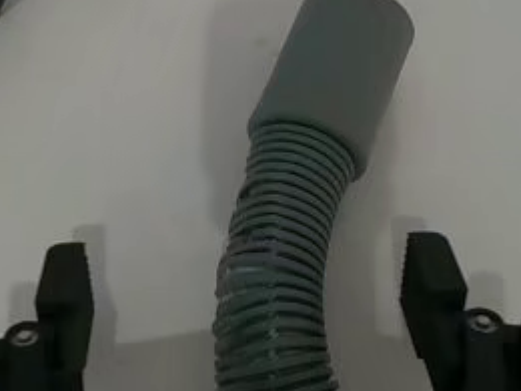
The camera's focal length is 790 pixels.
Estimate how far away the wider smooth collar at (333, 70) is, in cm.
15.9
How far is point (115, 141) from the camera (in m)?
0.176
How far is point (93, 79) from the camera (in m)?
0.182
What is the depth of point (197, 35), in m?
0.184
